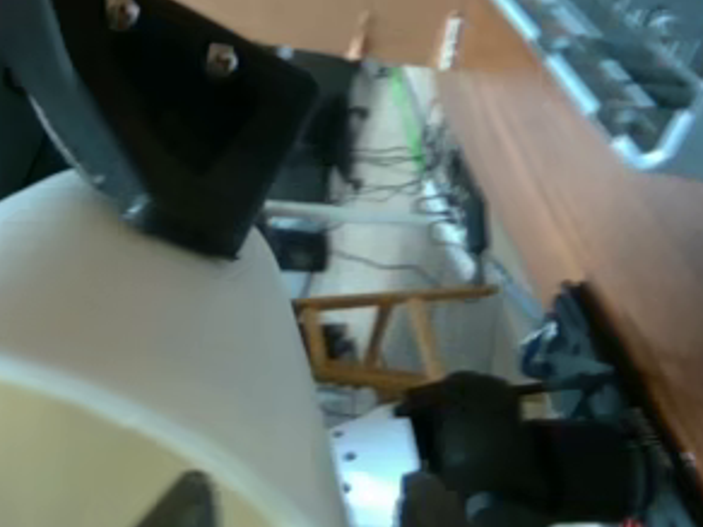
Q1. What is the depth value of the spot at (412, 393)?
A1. 18.6 inches

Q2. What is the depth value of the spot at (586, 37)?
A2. 19.7 inches

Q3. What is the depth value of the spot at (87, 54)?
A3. 4.5 inches

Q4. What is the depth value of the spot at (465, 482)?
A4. 17.2 inches

